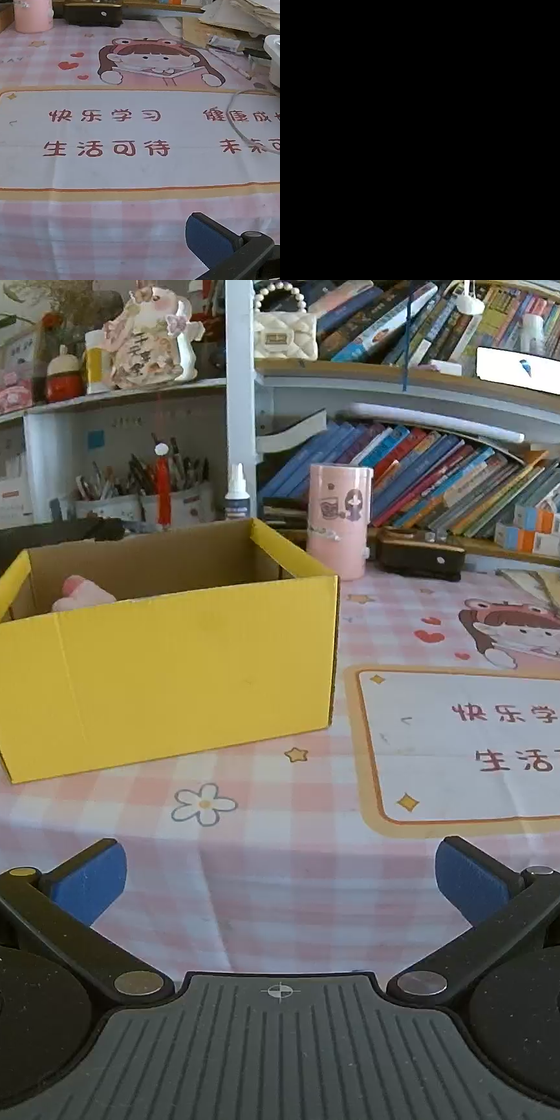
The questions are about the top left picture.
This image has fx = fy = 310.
Question: How far away does point (237, 83) sit from the point where this was shot?
A. 48.3 centimetres
B. 13.6 centimetres
C. 25.7 centimetres
D. 7.3 centimetres
Answer: A

Question: Which is at a greater distance from the camera, point (73, 268) or point (174, 47)?
A. point (174, 47)
B. point (73, 268)
Answer: A

Question: What's the spatial distance between point (237, 83) and point (180, 267)?
A. 30.9 centimetres
B. 17.9 centimetres
Answer: A

